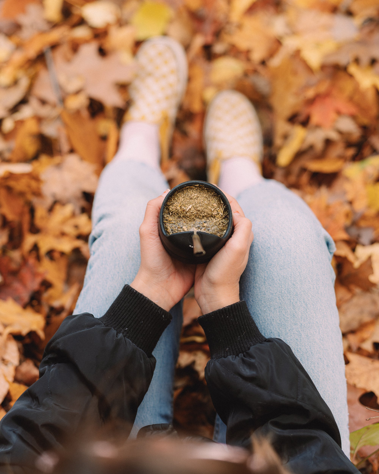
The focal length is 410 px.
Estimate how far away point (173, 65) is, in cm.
82.8
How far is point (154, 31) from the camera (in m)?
0.855
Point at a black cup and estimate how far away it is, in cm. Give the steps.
Location: (188, 240)
Endpoints: (184, 262), (212, 184)
Size in pixels = √((212 − 184)² + (262 − 184)²) = 83 px
Physical size ≈ 8.1 cm
Depth = focal length × physical size / size in pixels = 410 × 8.1 / 83 = 40.0 cm
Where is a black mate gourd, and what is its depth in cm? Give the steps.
Location: (195, 221)
Endpoints: (188, 263), (202, 181)
Size in pixels = √((202 − 188)² + (263 − 181)²) = 83 px
Physical size ≈ 8.4 cm
Depth = focal length × physical size / size in pixels = 410 × 8.4 / 83 = 41.5 cm
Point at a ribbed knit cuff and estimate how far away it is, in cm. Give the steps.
Location: (137, 319)
Endpoints: (114, 301), (159, 337)
Size in pixels = √((159 − 114)² + (337 − 301)²) = 58 px
Physical size ≈ 6.4 cm
Depth = focal length × physical size / size in pixels = 410 × 6.4 / 58 = 45.2 cm
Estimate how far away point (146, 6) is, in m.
0.852
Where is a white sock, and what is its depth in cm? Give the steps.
Location: (139, 143)
Endpoints: (122, 126), (159, 168)
Size in pixels = √((159 − 122)² + (168 − 126)²) = 56 px
Physical size ≈ 10.5 cm
Depth = focal length × physical size / size in pixels = 410 × 10.5 / 56 = 76.9 cm
